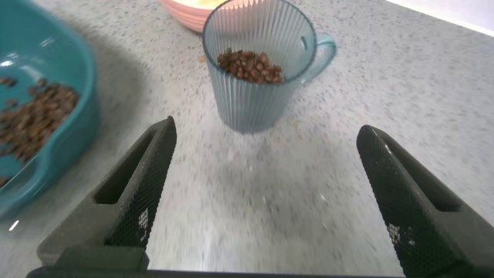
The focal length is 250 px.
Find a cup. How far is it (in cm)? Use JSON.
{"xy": [259, 26], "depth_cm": 22.0}
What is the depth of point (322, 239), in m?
0.240
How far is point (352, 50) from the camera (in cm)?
32.4
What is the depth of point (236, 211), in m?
0.243
